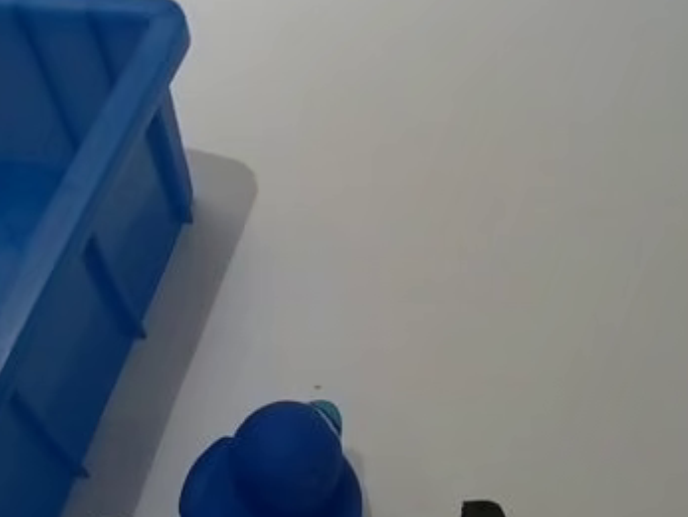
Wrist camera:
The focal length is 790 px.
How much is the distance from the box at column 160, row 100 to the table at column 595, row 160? 15.4 centimeters
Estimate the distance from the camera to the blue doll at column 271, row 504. 17.5 centimeters
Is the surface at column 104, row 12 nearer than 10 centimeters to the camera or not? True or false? False
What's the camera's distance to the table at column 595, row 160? 28.4 centimeters
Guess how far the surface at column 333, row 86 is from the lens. 30.9 centimeters
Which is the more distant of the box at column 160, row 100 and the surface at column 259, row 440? The box at column 160, row 100
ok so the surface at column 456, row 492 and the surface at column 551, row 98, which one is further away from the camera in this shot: The surface at column 551, row 98
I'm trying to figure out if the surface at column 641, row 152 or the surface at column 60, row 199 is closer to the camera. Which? The surface at column 60, row 199
